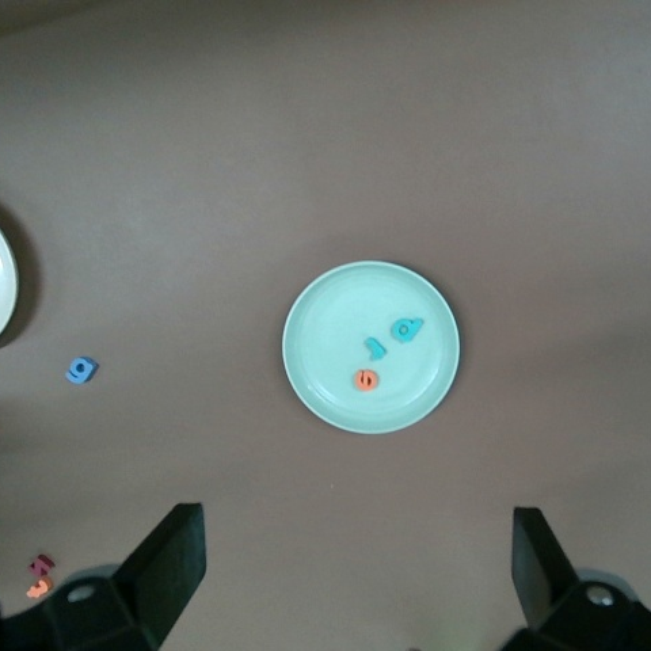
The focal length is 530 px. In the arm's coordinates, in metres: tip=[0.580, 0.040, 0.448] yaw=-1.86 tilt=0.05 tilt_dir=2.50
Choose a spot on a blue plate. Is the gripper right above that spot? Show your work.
Blue plate: pixel (372, 318)
Going straight down, the gripper lands at: (391, 315)
Gap right in the image ~ -0.022 m
Gap up in the image ~ -0.002 m
Image right, in the arm's axes = (cos(yaw), sin(yaw)) = (cos(-1.86), sin(-1.86)) = (-0.285, -0.958)
Image up, in the arm's axes = (-sin(yaw), cos(yaw)) = (0.958, -0.285)
Move = gap right * image right + gap up * image up = -0.022 * (-0.285, -0.958) + (-0.002) * (0.958, -0.285) = (0.004, 0.022) m
New position = tip + move = (0.580, 0.040) + (0.004, 0.022) = (0.584, 0.062) m
Length of the move = sqrt(0.004**2 + 0.022**2) = 0.022 m
Lined up (within 0.02 m)? 0.022 >= 0.02, so no
